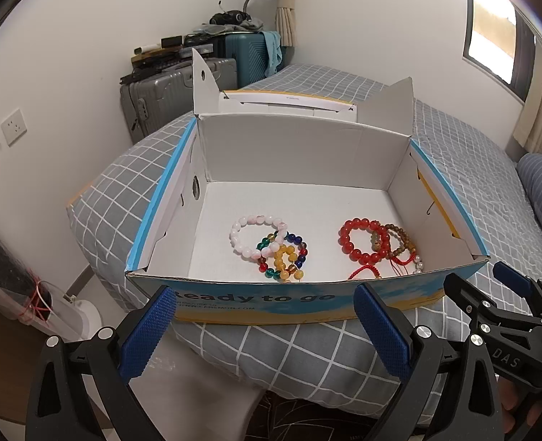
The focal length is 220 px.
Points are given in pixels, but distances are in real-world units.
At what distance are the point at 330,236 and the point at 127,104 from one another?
2.687ft

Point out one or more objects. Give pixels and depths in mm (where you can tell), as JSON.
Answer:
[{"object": "pale pink bead bracelet", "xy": [246, 239]}, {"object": "brown wooden bead bracelet", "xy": [400, 243]}, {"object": "open blue-and-yellow cardboard box", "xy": [251, 302], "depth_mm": 155}, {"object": "multicoloured bead bracelet", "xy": [283, 259]}, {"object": "plastic bag", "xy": [10, 279]}, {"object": "big red bead bracelet", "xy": [361, 239]}]

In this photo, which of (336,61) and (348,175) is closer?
(348,175)

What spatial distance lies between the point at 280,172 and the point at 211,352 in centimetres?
27.5

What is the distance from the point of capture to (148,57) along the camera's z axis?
1.782ft

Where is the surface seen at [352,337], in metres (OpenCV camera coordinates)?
(0.092, 0.128, 0.208)

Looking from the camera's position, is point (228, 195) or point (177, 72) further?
point (177, 72)

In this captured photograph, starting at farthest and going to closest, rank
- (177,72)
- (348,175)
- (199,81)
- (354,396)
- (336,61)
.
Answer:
1. (336,61)
2. (177,72)
3. (348,175)
4. (199,81)
5. (354,396)

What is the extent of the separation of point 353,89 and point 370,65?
286 mm

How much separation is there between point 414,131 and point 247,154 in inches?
28.75

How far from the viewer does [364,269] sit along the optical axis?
0.262 metres

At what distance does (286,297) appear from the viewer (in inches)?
5.87

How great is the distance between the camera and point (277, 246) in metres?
0.261

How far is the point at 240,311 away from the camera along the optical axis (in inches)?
6.87

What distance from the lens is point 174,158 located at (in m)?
0.198

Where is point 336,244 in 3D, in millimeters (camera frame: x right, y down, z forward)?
(88, 32, 286)

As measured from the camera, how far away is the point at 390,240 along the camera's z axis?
29.8 cm

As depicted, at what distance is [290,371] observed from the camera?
0.648 feet
